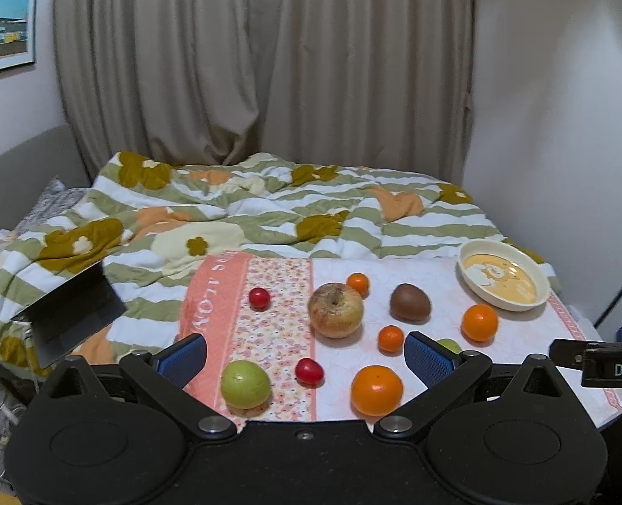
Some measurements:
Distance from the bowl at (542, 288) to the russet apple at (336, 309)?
413mm
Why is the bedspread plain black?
It isn't; it's striped with flowers
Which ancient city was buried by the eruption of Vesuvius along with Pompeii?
Herculaneum
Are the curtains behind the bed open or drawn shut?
Drawn shut
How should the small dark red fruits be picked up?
Grip them gently around the middle, since they could bruise or roll away.
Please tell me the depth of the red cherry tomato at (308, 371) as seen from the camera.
330mm
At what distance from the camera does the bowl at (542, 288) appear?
455mm
